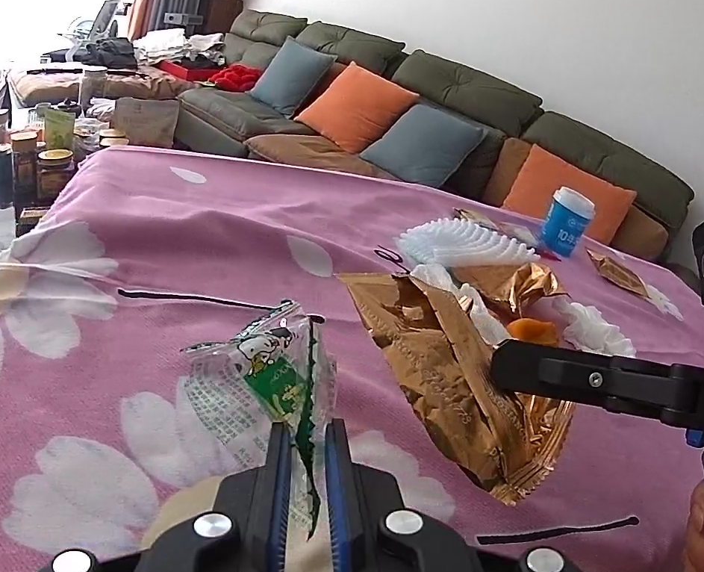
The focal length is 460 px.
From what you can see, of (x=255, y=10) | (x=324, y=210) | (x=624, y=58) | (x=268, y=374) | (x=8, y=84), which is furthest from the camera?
(x=255, y=10)

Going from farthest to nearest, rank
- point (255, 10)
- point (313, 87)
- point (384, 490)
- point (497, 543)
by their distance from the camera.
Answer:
point (255, 10) → point (313, 87) → point (497, 543) → point (384, 490)

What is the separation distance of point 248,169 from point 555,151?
130.8 cm

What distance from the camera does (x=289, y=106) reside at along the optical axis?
1.932 metres

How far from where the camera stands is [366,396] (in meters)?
0.203

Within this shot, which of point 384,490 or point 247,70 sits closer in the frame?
point 384,490

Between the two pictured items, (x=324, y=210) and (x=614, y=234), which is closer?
(x=324, y=210)

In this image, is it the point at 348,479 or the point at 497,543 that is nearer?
the point at 348,479

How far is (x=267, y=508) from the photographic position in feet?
0.270

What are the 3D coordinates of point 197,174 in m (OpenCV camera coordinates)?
(-0.128, -0.096, 0.364)

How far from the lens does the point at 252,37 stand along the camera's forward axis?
228.8cm

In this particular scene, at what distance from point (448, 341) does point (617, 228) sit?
4.132ft

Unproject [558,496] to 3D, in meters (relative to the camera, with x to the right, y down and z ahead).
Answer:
(0.104, 0.100, 0.192)

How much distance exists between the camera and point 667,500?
0.215 meters

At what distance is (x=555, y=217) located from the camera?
0.510 m

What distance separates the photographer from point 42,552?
0.314ft

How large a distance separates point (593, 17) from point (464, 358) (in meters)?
1.809

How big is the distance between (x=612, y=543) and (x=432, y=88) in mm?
1779

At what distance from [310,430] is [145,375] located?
94mm

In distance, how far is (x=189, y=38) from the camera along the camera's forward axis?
2421 millimetres

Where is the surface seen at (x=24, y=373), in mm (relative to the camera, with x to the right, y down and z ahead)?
(-132, 34, 148)

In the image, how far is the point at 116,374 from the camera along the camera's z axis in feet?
0.547

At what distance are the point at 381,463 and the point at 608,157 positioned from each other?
147.1cm
